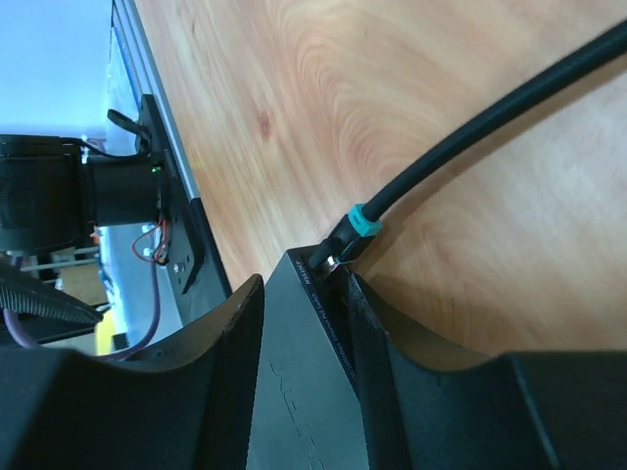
**Question:** does the surface at <33, 54> sit further than 21cm away from the lens
**Answer:** yes

**Question:** Is it the case that the surface at <164, 199> is closer to the camera than the surface at <575, 398>?
**Answer:** no

**Question:** Is the gap between the camera and the surface at <448, 100> smaller than 20cm?
**Answer:** yes

**Question:** Which of the surface at <496, 240> or the surface at <34, 304> is the shorter distance from the camera?
**Answer:** the surface at <496, 240>

**Question:** what is distance between the surface at <164, 199> and the surface at <448, 100>
I need it in cm.
**Answer:** 28.0cm

**Question:** how far away is the surface at <519, 293> from the camera in this shot
I need it in cm.
**Answer:** 10.3cm

**Question:** Measure the straight-line distance from the surface at <34, 304> to the surface at <496, 240>. I need it in cm.
**Answer:** 16.9cm

